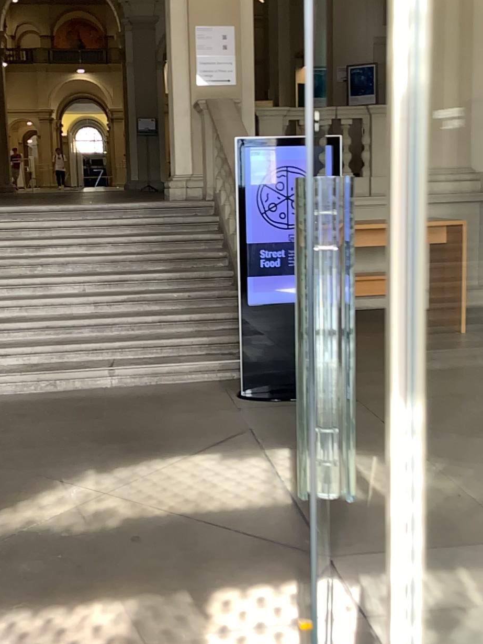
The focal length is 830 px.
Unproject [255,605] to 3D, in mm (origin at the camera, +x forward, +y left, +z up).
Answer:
(3054, -49, -1021)

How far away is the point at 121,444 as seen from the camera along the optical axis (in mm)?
4862

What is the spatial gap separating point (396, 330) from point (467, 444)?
3.31m

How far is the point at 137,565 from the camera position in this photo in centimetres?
338

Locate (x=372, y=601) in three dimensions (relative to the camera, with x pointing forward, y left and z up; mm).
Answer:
(3093, -478, -1016)

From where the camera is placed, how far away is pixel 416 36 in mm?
1594

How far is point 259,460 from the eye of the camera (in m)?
4.60

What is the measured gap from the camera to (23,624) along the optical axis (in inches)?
116

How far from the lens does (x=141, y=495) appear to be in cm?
411

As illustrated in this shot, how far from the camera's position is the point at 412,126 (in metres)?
1.61

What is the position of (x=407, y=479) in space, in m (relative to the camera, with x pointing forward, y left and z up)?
(1.67, -0.33, -0.31)

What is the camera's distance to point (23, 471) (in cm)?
442

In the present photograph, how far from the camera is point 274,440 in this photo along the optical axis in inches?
195
